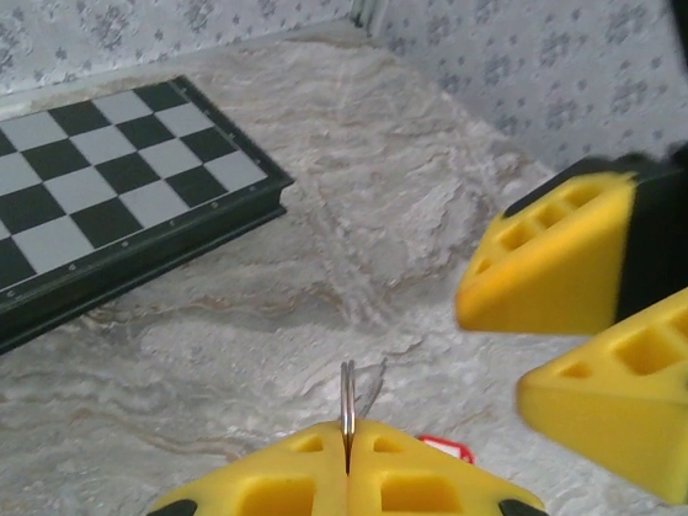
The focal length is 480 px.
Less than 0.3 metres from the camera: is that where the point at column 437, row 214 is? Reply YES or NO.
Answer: NO.
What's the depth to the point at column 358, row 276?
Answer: Roughly 0.446 metres.
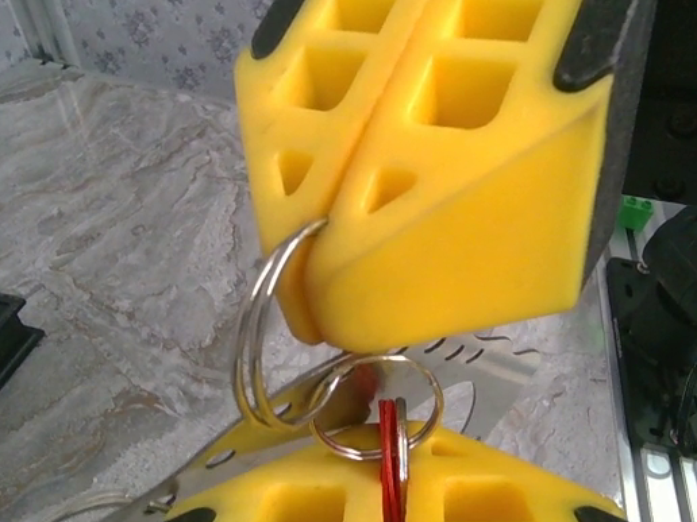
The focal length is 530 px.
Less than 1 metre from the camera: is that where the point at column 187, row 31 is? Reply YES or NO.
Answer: YES.
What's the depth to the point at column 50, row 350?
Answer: Roughly 0.414 metres.
